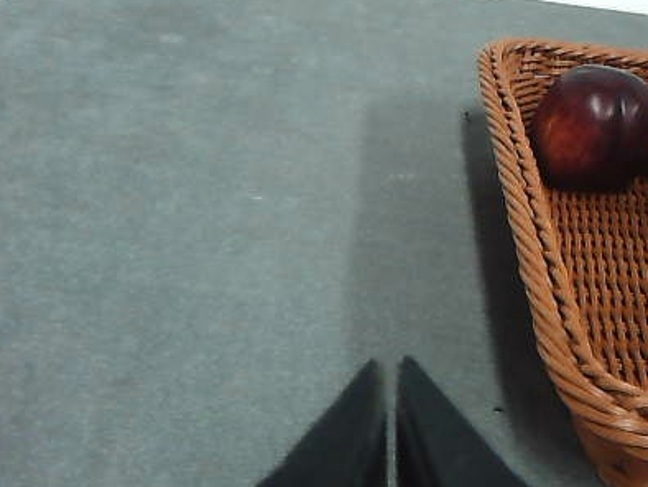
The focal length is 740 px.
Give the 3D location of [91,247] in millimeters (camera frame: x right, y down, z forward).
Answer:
(-99, 1, 333)

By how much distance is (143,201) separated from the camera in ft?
1.197

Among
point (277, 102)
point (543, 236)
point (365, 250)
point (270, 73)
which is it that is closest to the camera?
point (543, 236)

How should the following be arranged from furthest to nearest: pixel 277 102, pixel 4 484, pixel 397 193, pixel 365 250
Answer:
pixel 277 102 → pixel 397 193 → pixel 365 250 → pixel 4 484

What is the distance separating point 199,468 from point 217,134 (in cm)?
22.3

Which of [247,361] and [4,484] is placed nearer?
[4,484]

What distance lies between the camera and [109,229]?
0.344m

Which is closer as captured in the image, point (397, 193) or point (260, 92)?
point (397, 193)

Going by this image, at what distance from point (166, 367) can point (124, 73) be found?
0.259 metres

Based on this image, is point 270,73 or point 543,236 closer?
point 543,236

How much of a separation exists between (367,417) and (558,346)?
0.435 feet

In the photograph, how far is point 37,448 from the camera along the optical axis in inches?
9.78

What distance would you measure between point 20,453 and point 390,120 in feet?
0.935

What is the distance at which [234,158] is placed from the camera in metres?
0.403

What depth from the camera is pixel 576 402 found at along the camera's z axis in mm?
206

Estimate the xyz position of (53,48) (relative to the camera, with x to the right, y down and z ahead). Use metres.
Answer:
(-0.174, -0.127, 0.497)

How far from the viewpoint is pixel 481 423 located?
0.872 ft

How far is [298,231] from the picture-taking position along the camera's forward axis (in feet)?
1.161

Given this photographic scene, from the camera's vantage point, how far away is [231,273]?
32.5 cm

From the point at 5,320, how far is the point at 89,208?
7.8 centimetres

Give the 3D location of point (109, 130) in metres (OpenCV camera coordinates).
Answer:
(-0.116, -0.062, 0.417)

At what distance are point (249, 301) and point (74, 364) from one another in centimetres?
6.9

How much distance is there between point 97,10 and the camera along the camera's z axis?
0.561 meters
